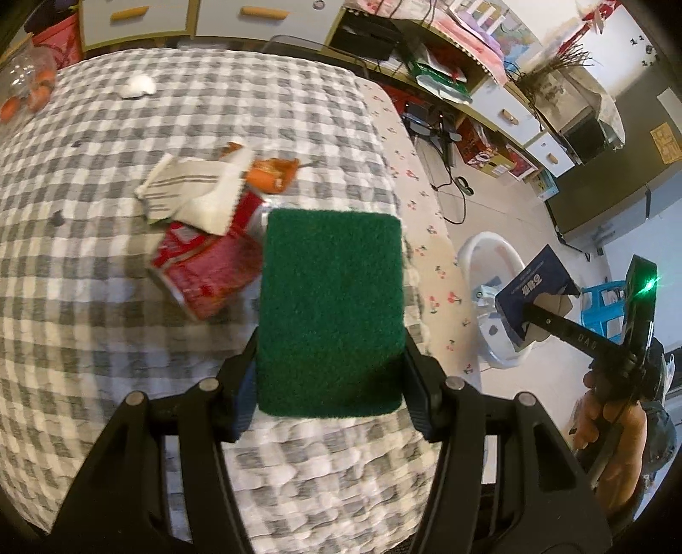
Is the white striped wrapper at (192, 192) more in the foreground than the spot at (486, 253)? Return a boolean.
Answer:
True
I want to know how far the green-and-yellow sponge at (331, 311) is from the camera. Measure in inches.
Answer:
4 inches
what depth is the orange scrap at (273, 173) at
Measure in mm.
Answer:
193 millimetres
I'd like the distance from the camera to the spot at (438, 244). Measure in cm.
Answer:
26 centimetres
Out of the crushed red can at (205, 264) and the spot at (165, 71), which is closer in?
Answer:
The crushed red can at (205, 264)
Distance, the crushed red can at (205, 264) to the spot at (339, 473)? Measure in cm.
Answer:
17 centimetres
